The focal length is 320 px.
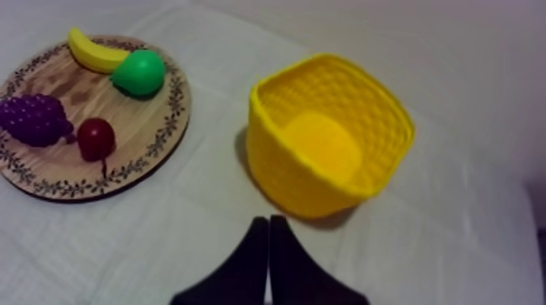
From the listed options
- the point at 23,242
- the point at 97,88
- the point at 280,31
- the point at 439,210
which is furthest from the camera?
the point at 280,31

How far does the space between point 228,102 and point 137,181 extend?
183 mm

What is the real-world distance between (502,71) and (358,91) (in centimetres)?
34.3

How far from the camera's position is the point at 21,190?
0.270 m

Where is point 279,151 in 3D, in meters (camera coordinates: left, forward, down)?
(0.003, 0.315, -0.003)

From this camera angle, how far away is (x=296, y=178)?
12.72 inches

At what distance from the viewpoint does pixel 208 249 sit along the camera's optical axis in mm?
324

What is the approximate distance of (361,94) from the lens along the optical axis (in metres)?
0.460

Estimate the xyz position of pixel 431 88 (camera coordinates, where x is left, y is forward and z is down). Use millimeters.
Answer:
(-309, 592, -135)

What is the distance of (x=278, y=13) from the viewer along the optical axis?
1.929 ft

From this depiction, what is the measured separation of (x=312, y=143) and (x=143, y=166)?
0.792 feet

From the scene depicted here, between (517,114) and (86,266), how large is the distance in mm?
800

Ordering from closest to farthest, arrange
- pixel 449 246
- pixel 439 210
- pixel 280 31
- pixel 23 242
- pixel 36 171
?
pixel 23 242 < pixel 36 171 < pixel 449 246 < pixel 439 210 < pixel 280 31

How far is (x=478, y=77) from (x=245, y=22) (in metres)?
0.489

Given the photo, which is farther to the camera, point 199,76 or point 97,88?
point 199,76

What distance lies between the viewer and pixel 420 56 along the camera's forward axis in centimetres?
55.8

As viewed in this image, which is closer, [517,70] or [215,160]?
[215,160]

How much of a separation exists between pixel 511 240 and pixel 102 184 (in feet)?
2.334

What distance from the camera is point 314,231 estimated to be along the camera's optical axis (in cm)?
38.2

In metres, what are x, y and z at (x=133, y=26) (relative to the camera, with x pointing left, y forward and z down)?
(0.268, 0.491, -0.230)

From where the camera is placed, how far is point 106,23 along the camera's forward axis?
18.58 inches

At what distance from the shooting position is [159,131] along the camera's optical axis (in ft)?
1.235

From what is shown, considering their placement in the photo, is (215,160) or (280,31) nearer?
(215,160)
